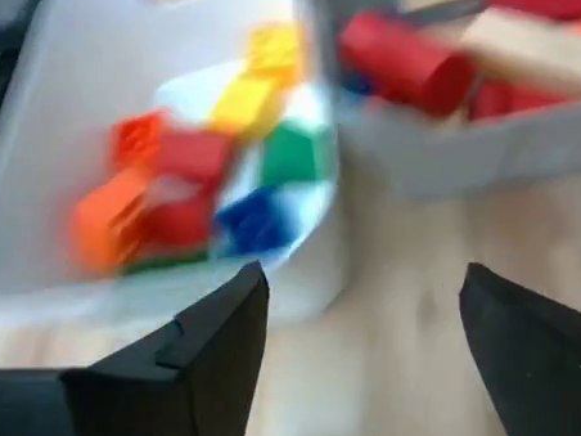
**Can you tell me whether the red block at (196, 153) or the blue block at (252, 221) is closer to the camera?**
blue block

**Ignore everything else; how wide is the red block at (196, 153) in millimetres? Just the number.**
40

